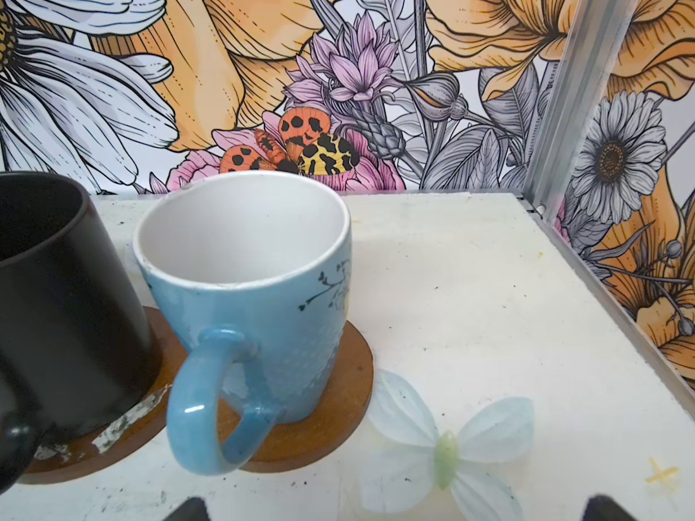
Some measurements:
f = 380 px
3D distance between the glossy light blue mug at x=253, y=306 and point x=139, y=248: 4.7 cm
3D distance between point x=514, y=220 and point x=240, y=402: 32.6 cm
3D distance between point x=356, y=168 and point x=369, y=317: 22.9 cm
3D distance between point x=505, y=179 and point x=654, y=372: 30.2 cm
the glossy light blue mug at x=253, y=306 depth from viewpoint: 13.5 cm
depth gap point x=514, y=220 vs point x=369, y=317: 10.8 cm
point x=139, y=248 distance to camera: 14.7 cm
